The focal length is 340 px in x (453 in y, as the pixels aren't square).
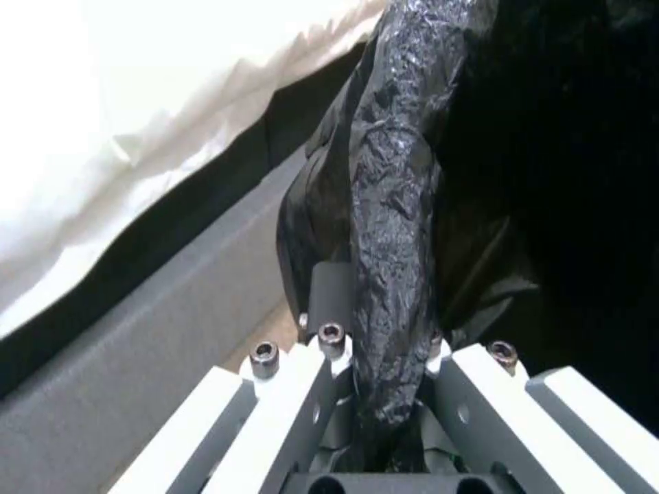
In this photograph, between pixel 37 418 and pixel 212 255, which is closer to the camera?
pixel 37 418

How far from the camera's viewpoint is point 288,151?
587 mm

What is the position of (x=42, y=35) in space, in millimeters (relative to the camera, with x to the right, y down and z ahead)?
(-189, -106, 218)

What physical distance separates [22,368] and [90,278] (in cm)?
8.1

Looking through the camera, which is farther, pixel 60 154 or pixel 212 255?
pixel 212 255

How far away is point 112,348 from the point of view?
37.4cm

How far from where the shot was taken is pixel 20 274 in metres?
0.239

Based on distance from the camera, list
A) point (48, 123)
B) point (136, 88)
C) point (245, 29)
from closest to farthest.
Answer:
point (48, 123) < point (136, 88) < point (245, 29)

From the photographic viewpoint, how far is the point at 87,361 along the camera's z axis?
35.6cm

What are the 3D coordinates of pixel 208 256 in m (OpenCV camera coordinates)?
(-0.166, 0.006, 0.453)

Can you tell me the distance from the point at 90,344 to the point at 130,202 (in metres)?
0.134

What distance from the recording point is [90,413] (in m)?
0.380

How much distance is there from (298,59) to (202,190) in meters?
0.188

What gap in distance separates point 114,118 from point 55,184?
0.194ft

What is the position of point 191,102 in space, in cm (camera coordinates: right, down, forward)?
(-13.8, -11.0, 33.1)

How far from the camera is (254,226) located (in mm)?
514

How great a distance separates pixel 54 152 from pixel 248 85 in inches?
8.10

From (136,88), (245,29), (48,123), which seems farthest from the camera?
(245,29)

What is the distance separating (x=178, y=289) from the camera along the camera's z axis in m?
0.424

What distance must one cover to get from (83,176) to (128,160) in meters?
0.043

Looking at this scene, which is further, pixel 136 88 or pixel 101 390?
pixel 101 390

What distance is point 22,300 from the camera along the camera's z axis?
0.813 feet

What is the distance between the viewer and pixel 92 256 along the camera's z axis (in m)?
0.289
